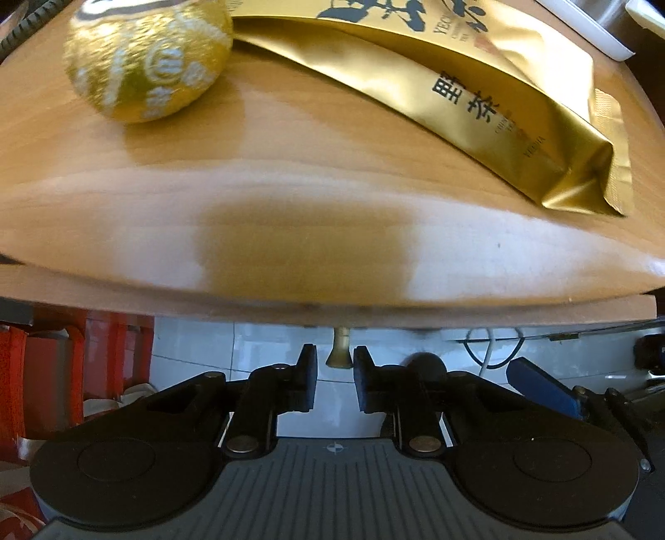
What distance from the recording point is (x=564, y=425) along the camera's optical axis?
5.4cm

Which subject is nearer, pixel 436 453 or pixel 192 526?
pixel 192 526

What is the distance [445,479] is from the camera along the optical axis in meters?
0.05

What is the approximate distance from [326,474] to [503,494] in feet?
0.11

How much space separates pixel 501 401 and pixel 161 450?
0.288ft

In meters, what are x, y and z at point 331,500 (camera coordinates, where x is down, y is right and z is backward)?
(0.039, -0.001, -0.044)

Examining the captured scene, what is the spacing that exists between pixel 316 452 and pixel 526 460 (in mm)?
45

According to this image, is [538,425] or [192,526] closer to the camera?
[192,526]

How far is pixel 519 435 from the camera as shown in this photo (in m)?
0.06

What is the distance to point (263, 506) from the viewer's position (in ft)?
0.14

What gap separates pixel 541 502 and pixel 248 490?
5.4 cm

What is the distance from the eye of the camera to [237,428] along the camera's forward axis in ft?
0.21

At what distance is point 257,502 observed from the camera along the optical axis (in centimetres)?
4.2

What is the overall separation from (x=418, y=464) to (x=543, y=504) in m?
0.03

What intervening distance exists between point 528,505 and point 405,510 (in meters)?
0.02

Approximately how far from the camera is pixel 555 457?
0.04m

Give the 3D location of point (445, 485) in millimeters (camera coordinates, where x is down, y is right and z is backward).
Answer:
(38, 21, -45)

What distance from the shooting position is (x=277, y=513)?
0.132 ft

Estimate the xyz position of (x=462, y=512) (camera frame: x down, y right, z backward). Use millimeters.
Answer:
(40, 22, -38)

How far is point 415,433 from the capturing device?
0.208 feet
